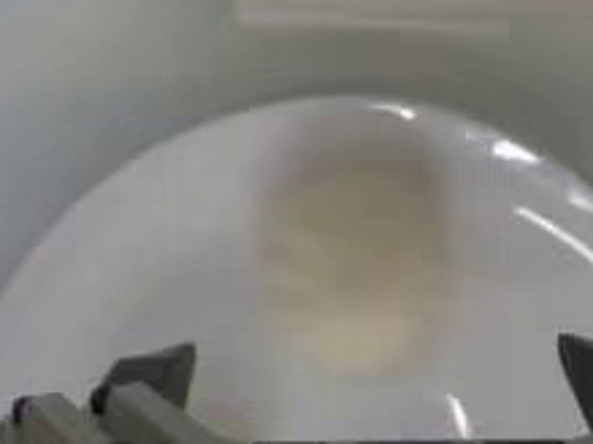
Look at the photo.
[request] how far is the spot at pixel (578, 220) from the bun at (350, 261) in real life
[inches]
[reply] 3.8
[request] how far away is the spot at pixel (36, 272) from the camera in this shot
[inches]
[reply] 13.6
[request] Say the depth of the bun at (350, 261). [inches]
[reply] 14.6
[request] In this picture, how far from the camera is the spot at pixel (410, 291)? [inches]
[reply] 14.7
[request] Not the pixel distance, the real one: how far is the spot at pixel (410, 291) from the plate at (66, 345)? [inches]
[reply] 5.5
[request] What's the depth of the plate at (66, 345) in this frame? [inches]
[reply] 14.0
